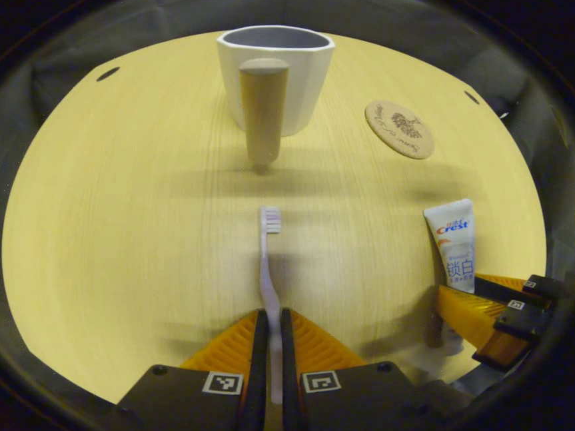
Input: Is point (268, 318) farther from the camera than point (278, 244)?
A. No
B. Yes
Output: A
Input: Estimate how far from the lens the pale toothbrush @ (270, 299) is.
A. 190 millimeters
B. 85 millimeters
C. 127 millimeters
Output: C
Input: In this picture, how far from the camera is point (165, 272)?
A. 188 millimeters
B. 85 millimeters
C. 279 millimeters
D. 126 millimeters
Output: D
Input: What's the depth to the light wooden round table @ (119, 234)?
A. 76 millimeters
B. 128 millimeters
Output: B
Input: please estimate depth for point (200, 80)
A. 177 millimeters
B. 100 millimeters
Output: A
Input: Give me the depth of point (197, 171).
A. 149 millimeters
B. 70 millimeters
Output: A
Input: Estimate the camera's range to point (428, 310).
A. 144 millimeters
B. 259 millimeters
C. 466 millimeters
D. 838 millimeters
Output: A
